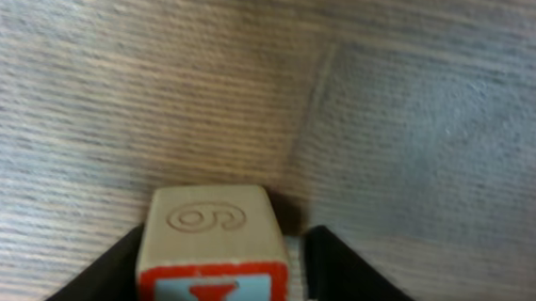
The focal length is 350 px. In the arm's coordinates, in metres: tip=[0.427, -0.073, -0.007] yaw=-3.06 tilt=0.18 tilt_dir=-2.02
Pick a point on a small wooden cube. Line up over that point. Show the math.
Small wooden cube: at (212, 259)
Where the gripper would land: (228, 231)
Offset right in the picture ≈ -0.006 m
Offset up in the picture ≈ 0.015 m (measured in the arm's xy plane; from this camera angle, the point appears below the landing spot)
Picture right, in the arm's axes = (cos(yaw), sin(yaw)) = (cos(-3.06), sin(-3.06)) = (-0.997, -0.082)
Picture up, in the arm's axes = (-sin(yaw), cos(yaw)) = (0.082, -0.997)
Move = offset right × picture right + offset up × picture up = -0.006 × (-0.997, -0.082) + 0.015 × (0.082, -0.997) = (0.007, -0.014) m
Goal = tip + move = (0.427, -0.073) + (0.007, -0.014) = (0.434, -0.087) m
Length of the move = √(0.007² + (-0.014)²) = 0.016 m
Lined up before moving (within 0.02 m)? 0.016 < 0.02, so yes
